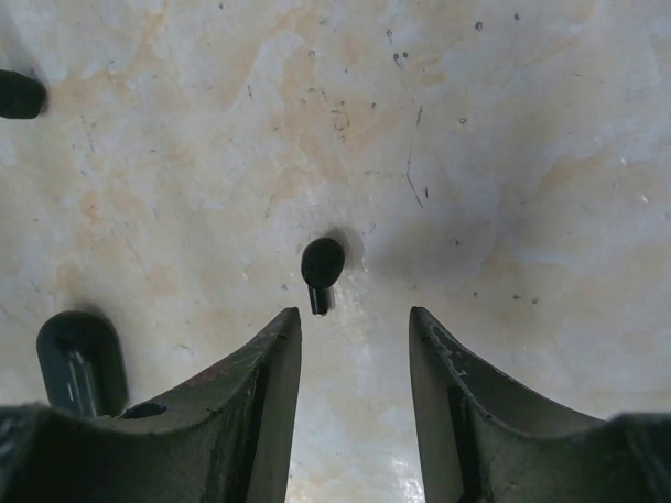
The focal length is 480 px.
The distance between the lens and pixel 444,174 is one hundred forty-five millimetres.
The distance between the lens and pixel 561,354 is one hundred forty-five millimetres.
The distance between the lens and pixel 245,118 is one hundred seventy-two millimetres.
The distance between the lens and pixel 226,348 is two hundred eleven millimetres.
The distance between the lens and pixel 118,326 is two hundred forty millimetres.
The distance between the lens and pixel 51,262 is two hundred forty-nine millimetres.
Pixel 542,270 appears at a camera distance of one hundred forty millimetres.
